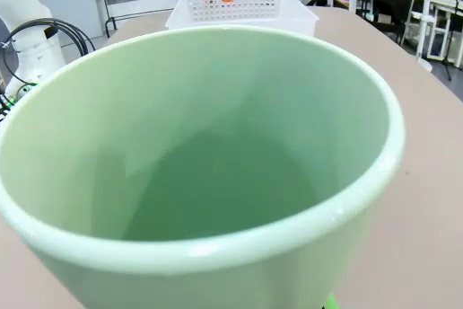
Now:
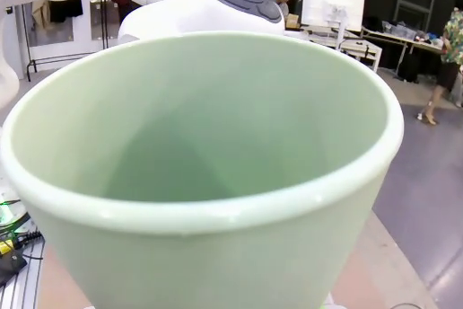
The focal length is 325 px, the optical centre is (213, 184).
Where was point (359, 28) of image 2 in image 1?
out of view
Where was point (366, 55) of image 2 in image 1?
[456, 11]
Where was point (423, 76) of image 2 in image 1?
out of view
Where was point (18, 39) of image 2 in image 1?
out of view
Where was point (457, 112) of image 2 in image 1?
out of view
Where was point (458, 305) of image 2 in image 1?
out of view
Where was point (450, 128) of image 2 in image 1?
out of view
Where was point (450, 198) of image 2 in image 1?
out of view
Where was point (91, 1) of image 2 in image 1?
out of view
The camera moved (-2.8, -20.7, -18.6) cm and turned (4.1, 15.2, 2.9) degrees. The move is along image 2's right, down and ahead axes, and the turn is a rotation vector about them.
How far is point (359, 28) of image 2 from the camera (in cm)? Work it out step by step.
Match in image 1: out of view, so can't triangulate
Depth by eye ≈ 259.5 cm
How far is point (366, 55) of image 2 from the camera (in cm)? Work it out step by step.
Match in image 1: (456, 11)
Lens distortion: too large to triangulate
Depth by eye ≈ 284.3 cm
